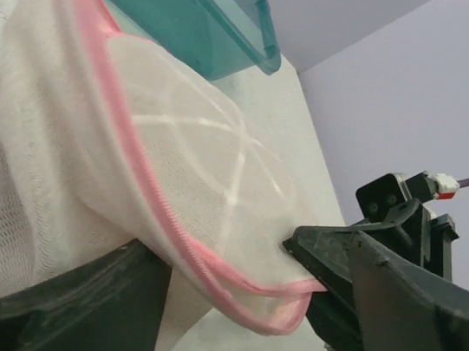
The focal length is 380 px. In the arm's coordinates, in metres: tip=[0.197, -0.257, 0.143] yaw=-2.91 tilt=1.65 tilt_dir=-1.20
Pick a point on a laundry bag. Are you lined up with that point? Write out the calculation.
Laundry bag: pixel (100, 154)
Going straight down, the gripper lands at: (237, 245)
Offset right in the picture ≈ -0.065 m
Offset up in the picture ≈ -0.014 m, after correcting for the viewing angle (in raw pixels, the point is above the landing spot)
Picture right, in the arm's axes = (cos(yaw), sin(yaw)) = (cos(-2.91), sin(-2.91)) = (-0.973, -0.230)
Picture up, in the arm's axes = (-sin(yaw), cos(yaw)) = (0.230, -0.973)
Move = offset right × picture right + offset up × picture up = -0.065 × (-0.973, -0.230) + (-0.014) × (0.230, -0.973) = (0.060, 0.029) m
Goal = tip + move = (0.197, -0.257) + (0.060, 0.029) = (0.257, -0.228) m
Length of the move = √(0.060² + 0.029²) = 0.067 m
Lined up (within 0.02 m)? 0.067 ≥ 0.02, so no
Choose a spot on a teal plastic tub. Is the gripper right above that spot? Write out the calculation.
Teal plastic tub: pixel (204, 18)
Going straight down, the gripper lands at: (237, 245)
Offset right in the picture ≈ -0.033 m
Offset up in the picture ≈ 0.274 m
Picture right, in the arm's axes = (cos(yaw), sin(yaw)) = (cos(-2.91), sin(-2.91)) = (-0.973, -0.230)
Picture up, in the arm's axes = (-sin(yaw), cos(yaw)) = (0.230, -0.973)
Move = offset right × picture right + offset up × picture up = -0.033 × (-0.973, -0.230) + 0.274 × (0.230, -0.973) = (0.095, -0.259) m
Goal = tip + move = (0.197, -0.257) + (0.095, -0.259) = (0.292, -0.516) m
Length of the move = √(0.095² + (-0.259)²) = 0.276 m
Lined up (within 0.02 m)? 0.276 ≥ 0.02, so no
